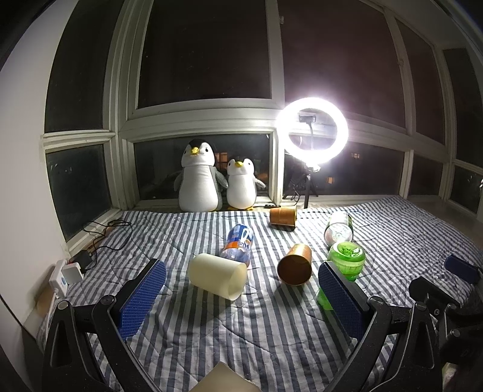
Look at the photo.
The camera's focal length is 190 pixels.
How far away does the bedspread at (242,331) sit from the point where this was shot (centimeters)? 25
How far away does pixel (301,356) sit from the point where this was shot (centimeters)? 20
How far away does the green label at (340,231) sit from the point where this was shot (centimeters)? 45
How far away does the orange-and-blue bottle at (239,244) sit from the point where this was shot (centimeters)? 40
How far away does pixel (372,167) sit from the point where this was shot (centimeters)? 84
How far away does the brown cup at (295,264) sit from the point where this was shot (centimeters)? 35
